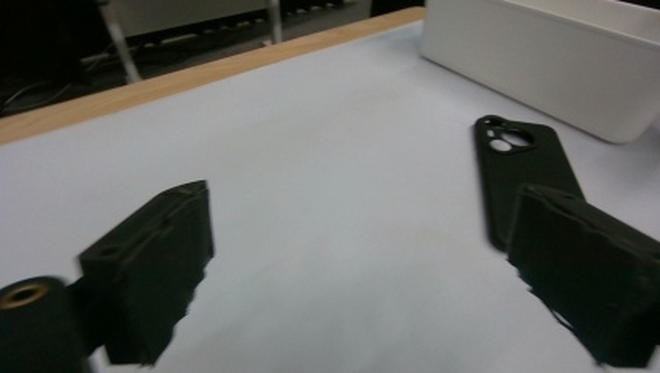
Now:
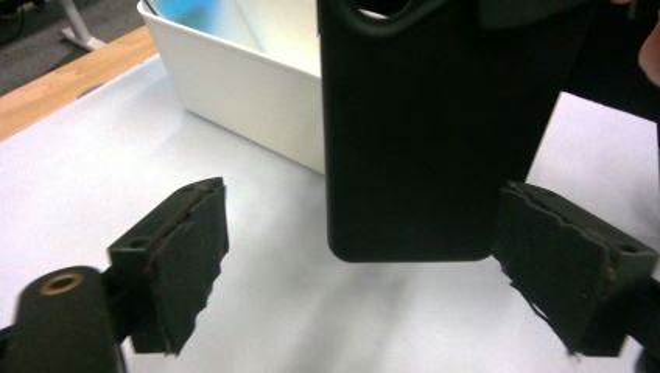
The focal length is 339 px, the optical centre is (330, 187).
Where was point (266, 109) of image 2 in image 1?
[500, 50]
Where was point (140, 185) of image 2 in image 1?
[397, 87]
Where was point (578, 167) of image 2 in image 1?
out of view
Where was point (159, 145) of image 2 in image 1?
[406, 71]
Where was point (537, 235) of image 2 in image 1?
on the gripper
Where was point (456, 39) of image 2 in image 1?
moved
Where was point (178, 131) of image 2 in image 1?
[417, 67]
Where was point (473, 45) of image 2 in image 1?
moved
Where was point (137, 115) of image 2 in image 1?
[390, 56]
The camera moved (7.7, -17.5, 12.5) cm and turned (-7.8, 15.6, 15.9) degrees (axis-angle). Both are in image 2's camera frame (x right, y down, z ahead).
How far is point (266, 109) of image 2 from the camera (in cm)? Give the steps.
In image 1: (500, 50)
Lens distortion: small
Without the rotation = (500, 50) rotated by (7.8, -15.6, -15.9) degrees = (357, -23)
Shift in y = -23 - 109 = -132 px
Pixels from centre = -23 - 187 = -210 px
Depth = (focal length * move down - pixels from centre * move ahead) / shift = (339 * (-17.5) - (-210) * 12.5) / (-132) = (-5932.5 - (-2625)) / (-132) = -3307.5 / (-132) = 25.1 cm
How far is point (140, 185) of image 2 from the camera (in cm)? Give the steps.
In image 1: (397, 87)
Lens distortion: small
Without the rotation = (397, 87) rotated by (7.8, -15.6, -15.9) degrees = (268, 33)
Shift in y = 33 - 185 = -152 px
Pixels from centre = 33 - 187 = -154 px
Depth = (focal length * move down - pixels from centre * move ahead) / shift = (339 * (-17.5) - (-154) * 12.5) / (-152) = (-5932.5 - (-1925)) / (-152) = -4007.5 / (-152) = 26.4 cm
